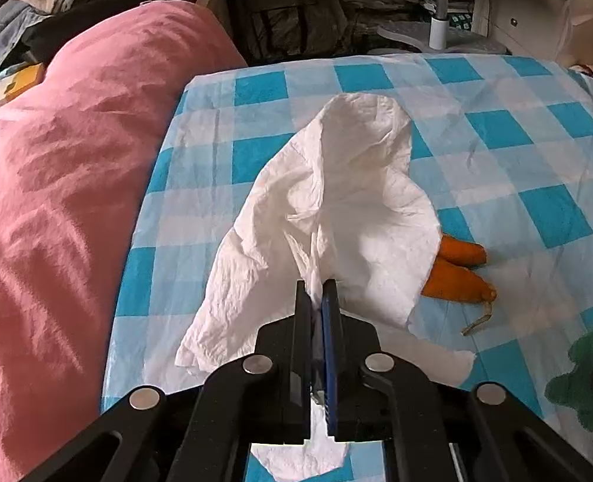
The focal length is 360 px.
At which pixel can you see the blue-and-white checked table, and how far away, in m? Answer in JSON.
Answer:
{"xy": [517, 148], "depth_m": 0.277}

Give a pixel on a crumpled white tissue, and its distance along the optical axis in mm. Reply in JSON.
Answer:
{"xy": [341, 200], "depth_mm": 120}

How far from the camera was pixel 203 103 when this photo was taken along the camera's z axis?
1.152 ft

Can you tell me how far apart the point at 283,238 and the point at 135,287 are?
15.8 cm

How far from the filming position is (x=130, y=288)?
0.23 meters

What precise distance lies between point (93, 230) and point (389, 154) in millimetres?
222

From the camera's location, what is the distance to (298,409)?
2.84 inches

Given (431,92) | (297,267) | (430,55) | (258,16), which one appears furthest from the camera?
(258,16)

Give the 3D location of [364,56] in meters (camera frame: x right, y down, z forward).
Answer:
(0.081, -0.219, 0.386)

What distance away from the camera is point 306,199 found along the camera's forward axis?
11.7cm

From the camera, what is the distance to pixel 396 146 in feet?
0.40

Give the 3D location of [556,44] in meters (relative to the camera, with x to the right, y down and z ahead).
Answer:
(0.662, -0.479, 0.641)

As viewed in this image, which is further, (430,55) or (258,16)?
(258,16)

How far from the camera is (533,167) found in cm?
26.3

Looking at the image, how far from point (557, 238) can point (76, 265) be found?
0.35 metres

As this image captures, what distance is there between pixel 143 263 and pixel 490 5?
1.23 metres

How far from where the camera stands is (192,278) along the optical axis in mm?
233

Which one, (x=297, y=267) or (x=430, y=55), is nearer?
(x=297, y=267)

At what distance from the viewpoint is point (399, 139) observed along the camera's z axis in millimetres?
120
